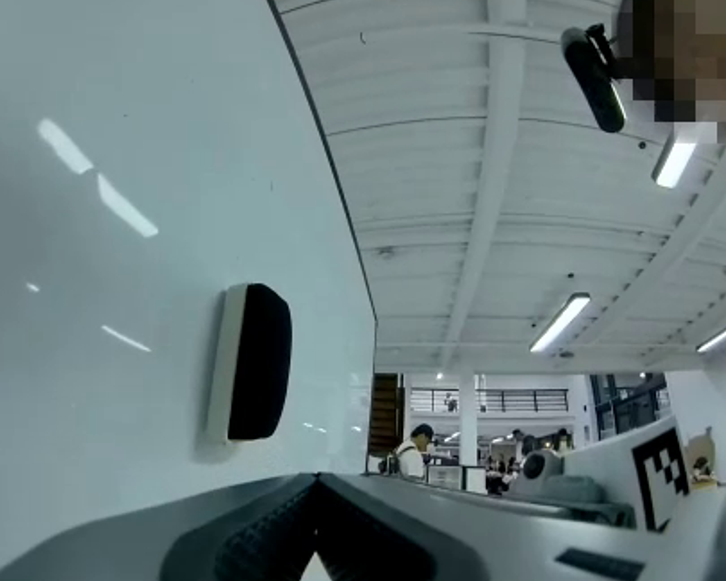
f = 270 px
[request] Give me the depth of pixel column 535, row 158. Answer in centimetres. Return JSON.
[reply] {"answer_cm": 151.5}
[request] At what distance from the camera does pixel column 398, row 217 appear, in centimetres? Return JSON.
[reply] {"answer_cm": 197.8}
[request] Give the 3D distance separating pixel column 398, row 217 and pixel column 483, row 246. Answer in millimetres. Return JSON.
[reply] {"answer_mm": 712}
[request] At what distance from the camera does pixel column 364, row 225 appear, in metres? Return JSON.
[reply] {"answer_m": 2.035}
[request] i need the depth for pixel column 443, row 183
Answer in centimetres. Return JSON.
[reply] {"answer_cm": 173.9}
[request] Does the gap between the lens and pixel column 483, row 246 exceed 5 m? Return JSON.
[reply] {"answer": false}
